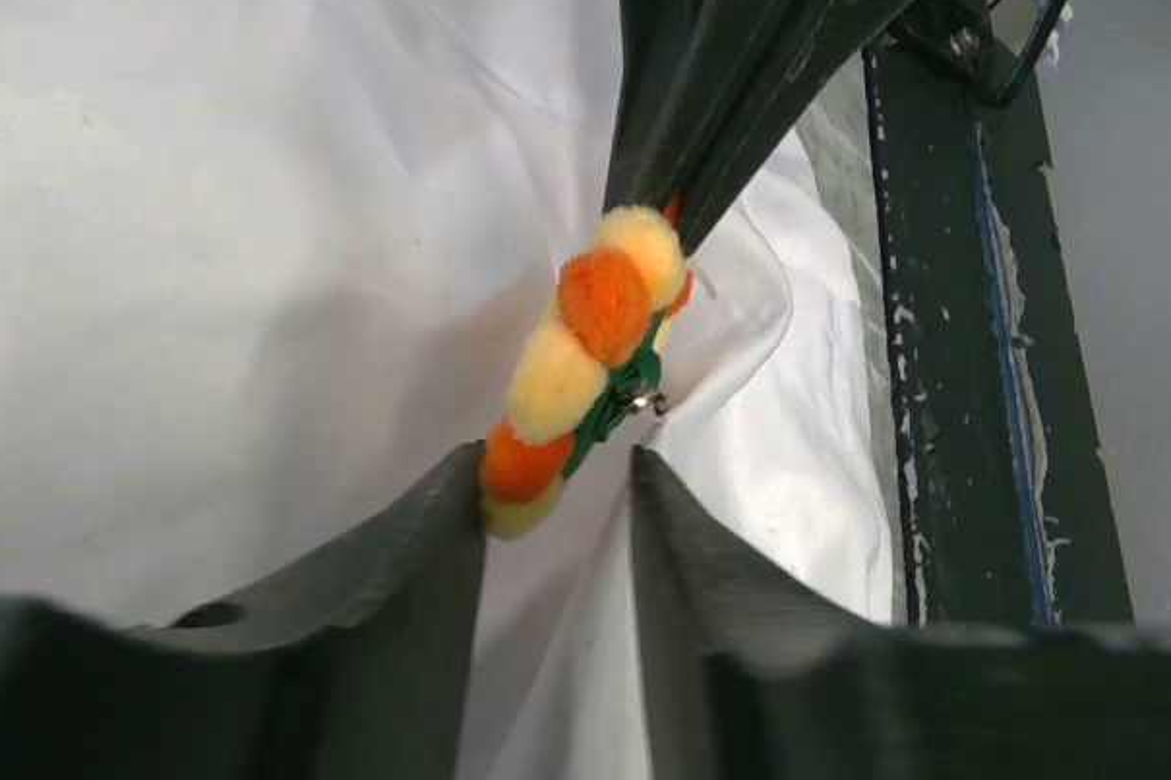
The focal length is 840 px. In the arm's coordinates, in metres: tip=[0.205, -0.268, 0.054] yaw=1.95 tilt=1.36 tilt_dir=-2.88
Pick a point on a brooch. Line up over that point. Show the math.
Brooch: pixel (571, 374)
Where the gripper would land: (557, 464)
Gap right in the image ≈ -0.014 m
Gap up in the image ≈ 0.002 m
Image right, in the arm's axes = (cos(yaw), sin(yaw)) = (cos(1.95), sin(1.95)) = (-0.370, 0.929)
Image up, in the arm's axes = (-sin(yaw), cos(yaw)) = (-0.929, -0.370)
Move = gap right · image right + gap up · image up = -0.014 · (-0.370, 0.929) + 0.002 · (-0.929, -0.370) = (0.003, -0.014) m
Goal = tip + move = (0.205, -0.268) + (0.003, -0.014) = (0.208, -0.282) m
Length of the move = √(0.003² + (-0.014)²) = 0.014 m
Lined up already (within 0.02 m)? 0.014 < 0.02, so yes
